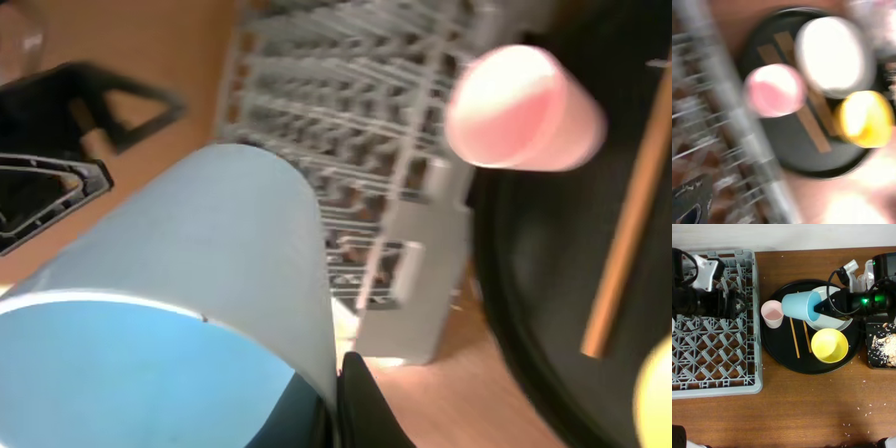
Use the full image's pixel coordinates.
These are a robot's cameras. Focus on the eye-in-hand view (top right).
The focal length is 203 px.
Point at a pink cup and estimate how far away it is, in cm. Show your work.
Position in the image: (774, 90)
Opposite edges: (768, 64), (782, 115)
Apparent size = sqrt((782 - 768)^2 + (115 - 64)^2) = 53 px
Actual size ≈ 7.6 cm
Depth = focal length * actual size / apparent size = 203 * 7.6 / 53 = 29.1 cm
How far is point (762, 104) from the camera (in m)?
0.281
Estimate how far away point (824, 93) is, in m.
0.431
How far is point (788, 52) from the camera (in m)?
0.407
